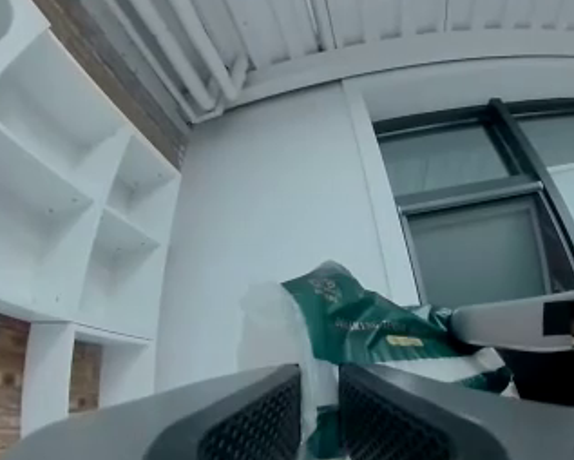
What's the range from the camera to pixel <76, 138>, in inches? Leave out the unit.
32.6

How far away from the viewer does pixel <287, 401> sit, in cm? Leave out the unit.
9.1

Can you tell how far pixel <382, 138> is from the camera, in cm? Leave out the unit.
173.4

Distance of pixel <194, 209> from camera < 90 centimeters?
No.

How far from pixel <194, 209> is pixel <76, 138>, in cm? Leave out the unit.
68.8

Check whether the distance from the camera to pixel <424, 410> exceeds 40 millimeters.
Yes.

